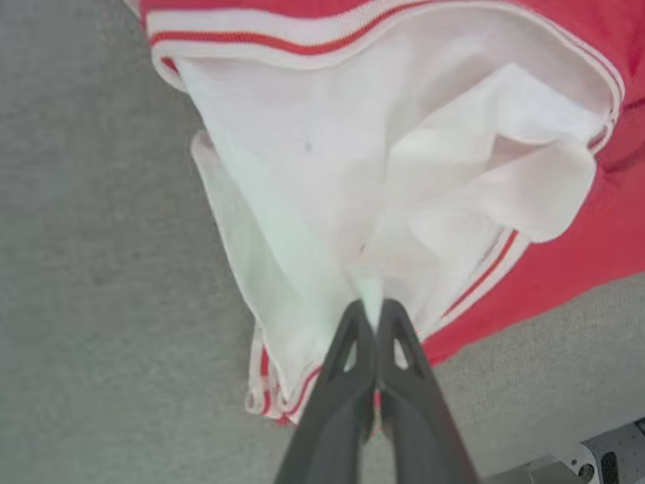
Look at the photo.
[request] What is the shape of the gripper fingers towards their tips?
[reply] Narrow and tapered
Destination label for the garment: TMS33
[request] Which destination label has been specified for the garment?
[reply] The specified destination label is TMS33.
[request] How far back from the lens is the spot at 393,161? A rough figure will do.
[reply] 16 cm
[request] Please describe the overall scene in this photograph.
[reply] A crumpled red and white piece of fabric with striped edging lies on a plain grey surface. A dark two-fingered gripper reaches in from the bottom of the view with its tips at the fabric. Part of a grey mechanical object is visible in the lower right corner.
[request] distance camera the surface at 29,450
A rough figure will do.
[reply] 20 cm
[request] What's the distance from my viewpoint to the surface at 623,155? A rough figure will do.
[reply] 19 cm
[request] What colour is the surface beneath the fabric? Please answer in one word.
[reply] Grey
